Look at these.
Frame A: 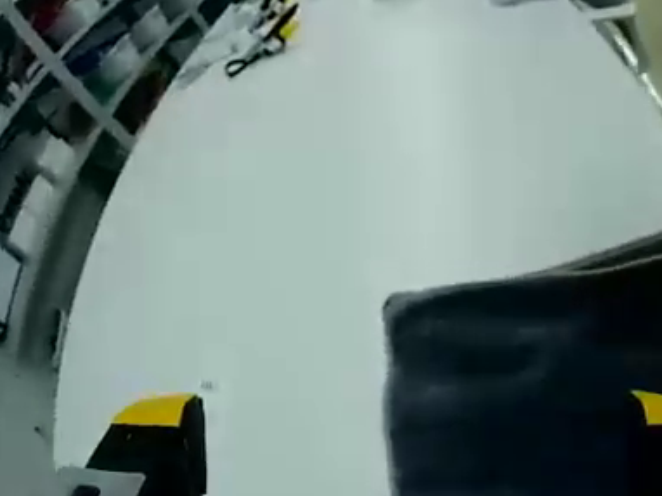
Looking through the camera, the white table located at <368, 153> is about 469 mm away.
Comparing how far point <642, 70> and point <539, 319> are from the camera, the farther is point <642, 70>.
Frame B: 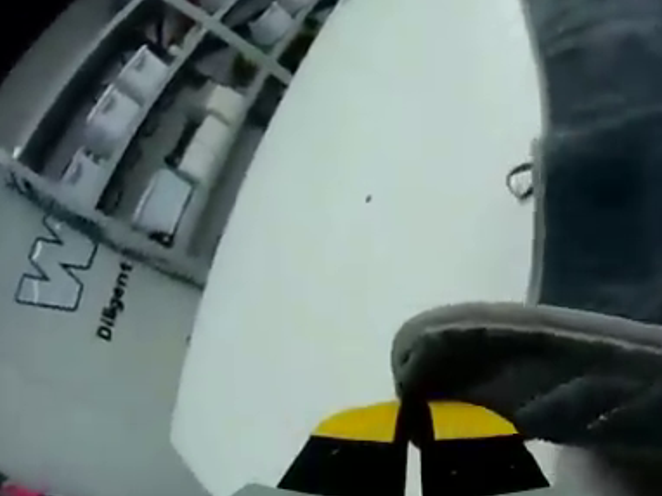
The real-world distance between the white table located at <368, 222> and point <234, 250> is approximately 453 mm.
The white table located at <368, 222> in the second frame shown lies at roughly 438 mm from the camera.
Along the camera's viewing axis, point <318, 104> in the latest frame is 797 mm out.
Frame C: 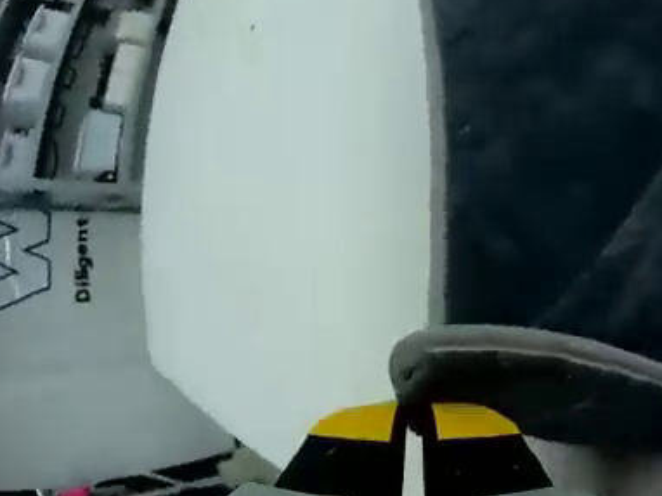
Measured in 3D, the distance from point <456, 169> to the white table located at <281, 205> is 164 mm.
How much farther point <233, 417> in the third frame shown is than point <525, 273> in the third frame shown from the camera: 269 mm.
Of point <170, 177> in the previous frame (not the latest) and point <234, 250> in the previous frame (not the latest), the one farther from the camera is point <170, 177> in the previous frame (not the latest).
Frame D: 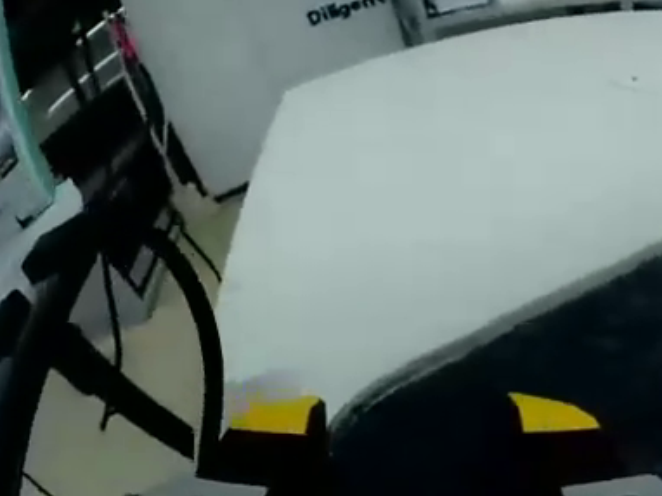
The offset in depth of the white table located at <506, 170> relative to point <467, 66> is -262 mm.
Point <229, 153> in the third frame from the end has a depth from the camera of 2796 mm.
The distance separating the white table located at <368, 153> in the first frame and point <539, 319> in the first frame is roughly 303 mm.
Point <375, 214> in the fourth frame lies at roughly 271 mm from the camera.
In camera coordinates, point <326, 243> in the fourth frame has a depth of 266 mm.
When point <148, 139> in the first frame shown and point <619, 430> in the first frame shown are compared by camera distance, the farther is point <148, 139> in the first frame shown.
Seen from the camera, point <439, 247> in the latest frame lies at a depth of 216 mm.
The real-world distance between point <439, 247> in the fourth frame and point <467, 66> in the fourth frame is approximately 439 mm.
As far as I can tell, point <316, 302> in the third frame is 264 mm from the camera.
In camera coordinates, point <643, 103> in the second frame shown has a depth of 191 mm.
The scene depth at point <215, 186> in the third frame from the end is 2689 mm.
